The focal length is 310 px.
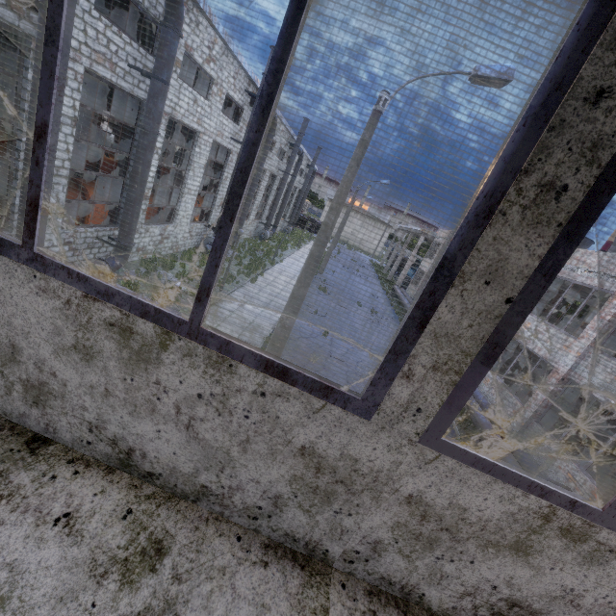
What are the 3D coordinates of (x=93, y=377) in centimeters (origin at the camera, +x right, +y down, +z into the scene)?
(-92, 30, 133)

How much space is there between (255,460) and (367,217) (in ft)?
247

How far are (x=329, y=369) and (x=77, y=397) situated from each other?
41.2ft

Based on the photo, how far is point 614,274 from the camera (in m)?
11.9

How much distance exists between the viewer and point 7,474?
1.27 metres

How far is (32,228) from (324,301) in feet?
71.0

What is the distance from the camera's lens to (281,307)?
1798 centimetres

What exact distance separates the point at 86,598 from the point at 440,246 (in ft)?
117

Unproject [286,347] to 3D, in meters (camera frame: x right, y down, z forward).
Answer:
(-0.96, 1.78, 13.69)

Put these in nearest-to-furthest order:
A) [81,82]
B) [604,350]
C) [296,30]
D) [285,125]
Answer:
[296,30] < [81,82] < [604,350] < [285,125]

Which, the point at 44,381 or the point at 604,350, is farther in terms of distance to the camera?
the point at 604,350

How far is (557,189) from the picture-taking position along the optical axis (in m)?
0.91

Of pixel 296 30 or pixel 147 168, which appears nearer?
pixel 296 30

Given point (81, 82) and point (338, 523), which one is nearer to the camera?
point (338, 523)

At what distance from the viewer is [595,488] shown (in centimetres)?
939

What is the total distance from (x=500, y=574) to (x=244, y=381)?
1396mm

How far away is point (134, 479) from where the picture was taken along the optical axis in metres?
1.45

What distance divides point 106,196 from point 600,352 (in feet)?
75.0

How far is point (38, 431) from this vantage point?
1464 millimetres

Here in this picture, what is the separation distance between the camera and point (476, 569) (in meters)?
1.35

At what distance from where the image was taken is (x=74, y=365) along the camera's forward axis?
1.32 meters

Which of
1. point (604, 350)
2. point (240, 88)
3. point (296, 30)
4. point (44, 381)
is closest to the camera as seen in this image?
point (296, 30)

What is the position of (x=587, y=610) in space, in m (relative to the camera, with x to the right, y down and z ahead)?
(1.21, 1.31, 1.34)
